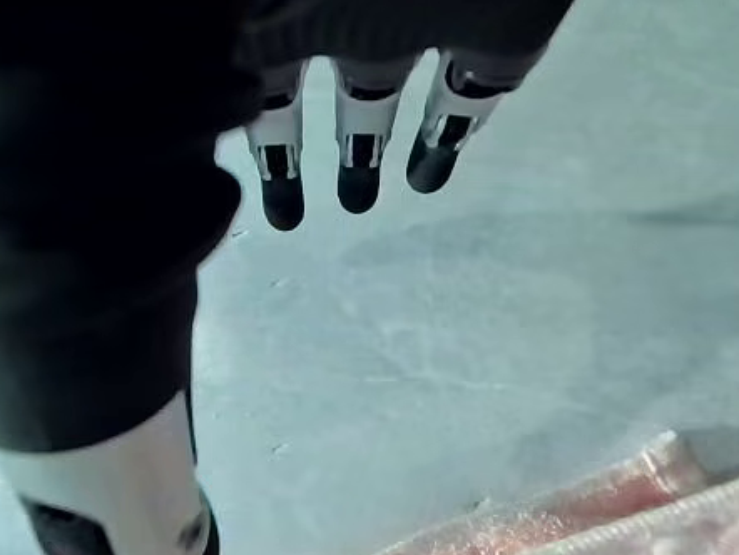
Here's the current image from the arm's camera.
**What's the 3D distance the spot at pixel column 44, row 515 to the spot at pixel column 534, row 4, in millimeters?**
Approx. 102 mm.

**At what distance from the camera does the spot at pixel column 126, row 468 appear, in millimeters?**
Approx. 61 mm.

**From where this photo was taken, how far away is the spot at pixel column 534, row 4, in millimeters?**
Approx. 84 mm.

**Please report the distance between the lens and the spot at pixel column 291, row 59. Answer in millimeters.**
Approx. 75 mm.

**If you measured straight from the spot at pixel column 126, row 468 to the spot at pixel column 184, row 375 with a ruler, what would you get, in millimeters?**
Approx. 14 mm.

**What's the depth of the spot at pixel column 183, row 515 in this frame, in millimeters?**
Approx. 72 mm.

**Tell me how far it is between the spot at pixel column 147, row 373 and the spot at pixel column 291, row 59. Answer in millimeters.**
Approx. 49 mm.

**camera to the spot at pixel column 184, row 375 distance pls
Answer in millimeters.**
Approx. 66 mm.

